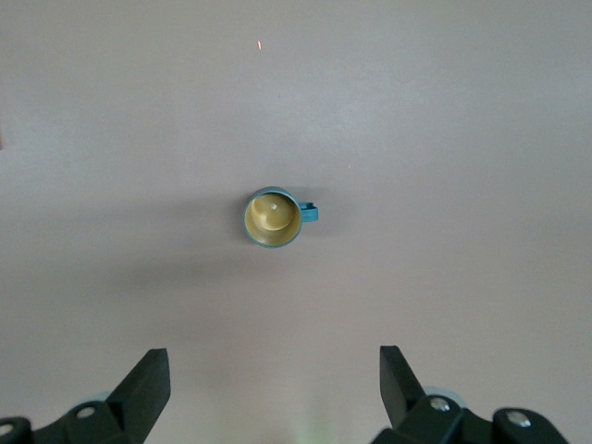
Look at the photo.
Looking through the camera, the cup @ (275, 219) is about 58.7cm away.
In this camera frame, the fingers aim at the cup @ (275, 219) once they move up.
